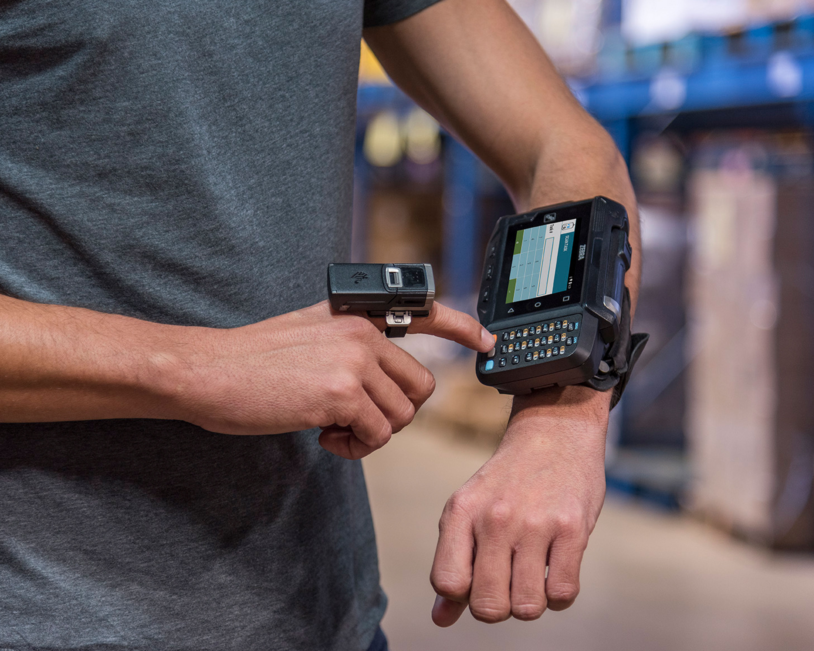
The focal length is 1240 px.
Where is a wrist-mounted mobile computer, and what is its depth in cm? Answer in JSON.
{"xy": [559, 299], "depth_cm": 77.3}
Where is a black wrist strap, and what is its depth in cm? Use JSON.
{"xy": [620, 357], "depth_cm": 76.3}
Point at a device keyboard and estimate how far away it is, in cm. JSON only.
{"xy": [533, 343], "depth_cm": 75.1}
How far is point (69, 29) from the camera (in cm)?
70.5
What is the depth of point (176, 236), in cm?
73.8
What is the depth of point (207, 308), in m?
0.749
